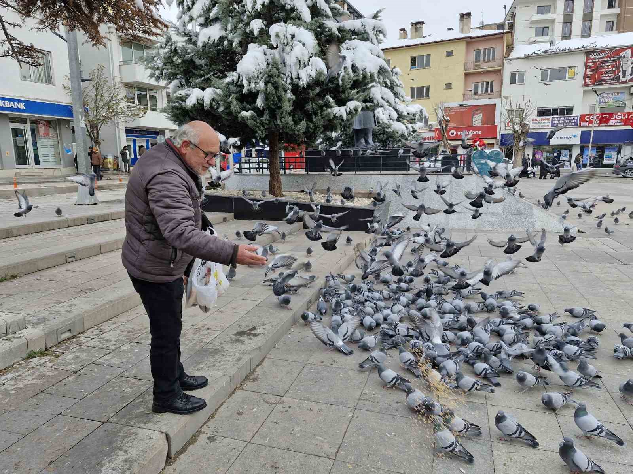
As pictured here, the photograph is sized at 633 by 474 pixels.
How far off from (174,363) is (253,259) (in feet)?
3.41

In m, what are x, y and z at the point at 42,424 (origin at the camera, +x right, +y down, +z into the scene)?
(-1.81, 1.24, 2.65)

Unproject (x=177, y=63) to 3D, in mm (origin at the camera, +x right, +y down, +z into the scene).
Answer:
(-3859, -4839, 11203)

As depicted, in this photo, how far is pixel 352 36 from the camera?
11.8 metres

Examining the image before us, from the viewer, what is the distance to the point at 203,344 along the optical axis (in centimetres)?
391

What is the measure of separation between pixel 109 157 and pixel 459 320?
98.2ft

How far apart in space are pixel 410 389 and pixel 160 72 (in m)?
11.6

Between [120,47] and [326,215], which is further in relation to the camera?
[120,47]

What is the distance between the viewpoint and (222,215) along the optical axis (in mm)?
10891

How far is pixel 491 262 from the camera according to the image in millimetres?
6039

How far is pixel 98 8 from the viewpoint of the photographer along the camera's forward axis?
5379 millimetres

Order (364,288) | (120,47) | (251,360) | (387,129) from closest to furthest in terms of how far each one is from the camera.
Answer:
(251,360) < (364,288) < (387,129) < (120,47)

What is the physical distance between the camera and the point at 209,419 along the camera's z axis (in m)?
3.03

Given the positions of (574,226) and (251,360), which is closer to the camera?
(251,360)

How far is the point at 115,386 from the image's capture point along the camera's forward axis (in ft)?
10.3

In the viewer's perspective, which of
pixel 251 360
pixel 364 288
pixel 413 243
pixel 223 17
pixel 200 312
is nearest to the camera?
pixel 251 360

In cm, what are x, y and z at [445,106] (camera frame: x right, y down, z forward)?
(1331, -1343, 4147)

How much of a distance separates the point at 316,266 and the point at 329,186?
658cm

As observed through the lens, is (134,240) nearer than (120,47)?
Yes

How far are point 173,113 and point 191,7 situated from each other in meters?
3.31

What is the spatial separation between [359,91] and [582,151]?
37524mm

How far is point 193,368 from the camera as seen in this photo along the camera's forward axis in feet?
11.2

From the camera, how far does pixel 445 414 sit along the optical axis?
118 inches
